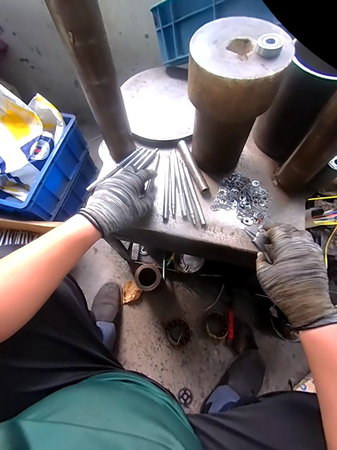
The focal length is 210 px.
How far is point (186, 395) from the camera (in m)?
0.689
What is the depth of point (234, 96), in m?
0.336
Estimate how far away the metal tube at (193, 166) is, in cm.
47.5
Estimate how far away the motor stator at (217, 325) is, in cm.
74.4
